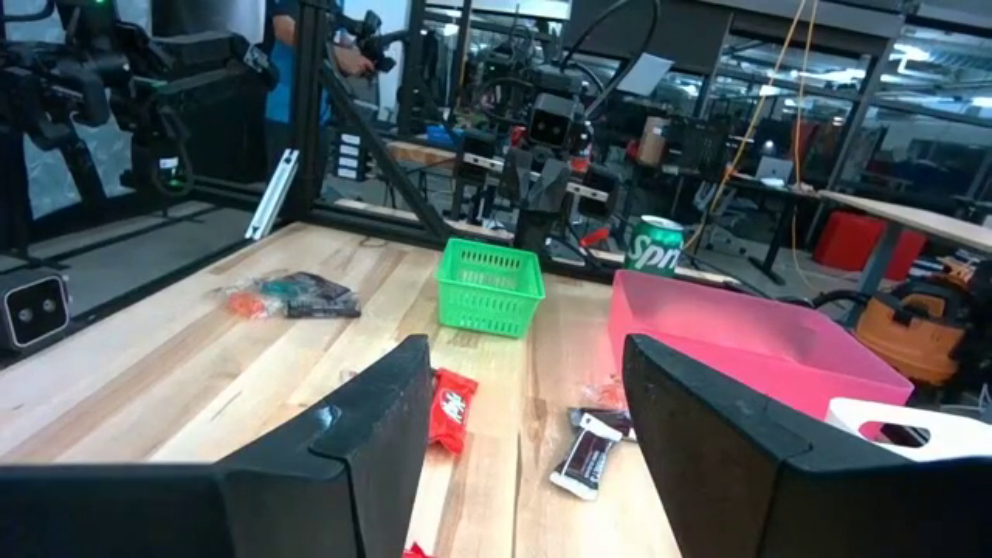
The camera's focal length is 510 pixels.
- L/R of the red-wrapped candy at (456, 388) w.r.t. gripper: left
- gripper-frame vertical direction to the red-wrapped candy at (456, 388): down
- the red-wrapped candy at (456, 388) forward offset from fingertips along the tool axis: 0.255 meters
